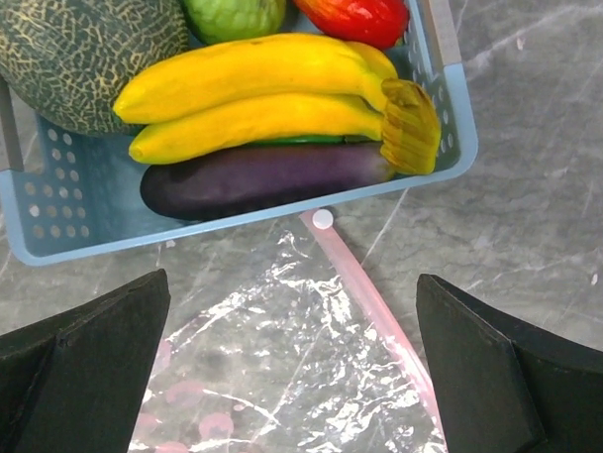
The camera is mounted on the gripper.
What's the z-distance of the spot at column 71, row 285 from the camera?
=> approximately 14.2in
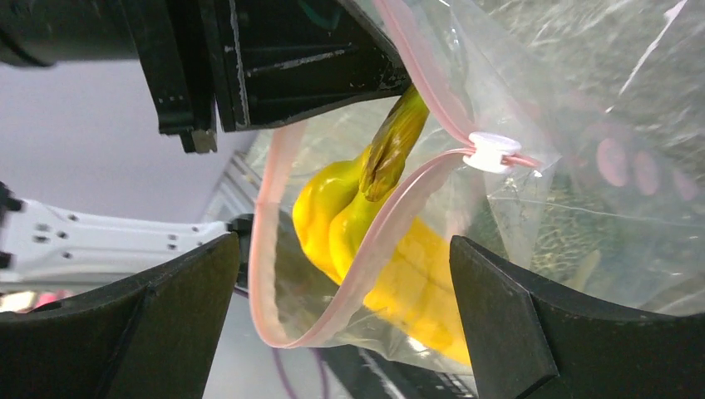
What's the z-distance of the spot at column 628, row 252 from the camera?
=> approximately 12.6in
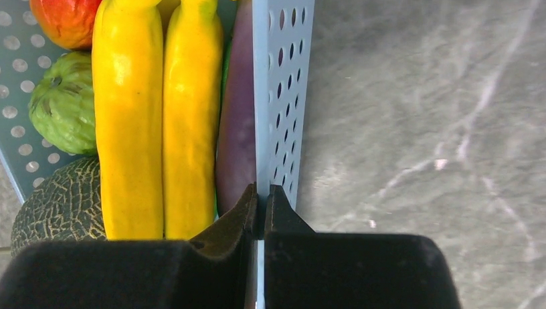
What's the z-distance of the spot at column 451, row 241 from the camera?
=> approximately 9.3in
